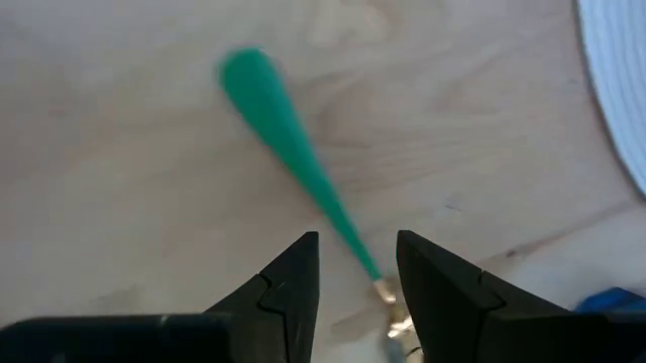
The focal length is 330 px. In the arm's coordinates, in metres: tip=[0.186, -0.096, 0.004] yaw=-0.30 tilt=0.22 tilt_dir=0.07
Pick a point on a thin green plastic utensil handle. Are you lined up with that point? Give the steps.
Thin green plastic utensil handle: at (249, 79)
Going straight down, the gripper lands at: (345, 225)
Offset right in the picture ≈ -0.032 m
Offset up in the picture ≈ 0.052 m
Picture right, in the arm's axes = (cos(yaw), sin(yaw)) = (cos(-0.30), sin(-0.30)) = (0.955, -0.296)
Picture up, in the arm's axes = (-sin(yaw), cos(yaw)) = (0.296, 0.955)
Move = offset right * picture right + offset up * picture up = -0.032 * (0.955, -0.296) + 0.052 * (0.296, 0.955) = (-0.015, 0.059) m
Target = tip + move = (0.186, -0.096) + (-0.015, 0.059) = (0.171, -0.037) m
Length of the move = sqrt((-0.015)^2 + 0.059^2) = 0.061 m
Lined up (within 0.02 m)? 0.061 >= 0.02, so no
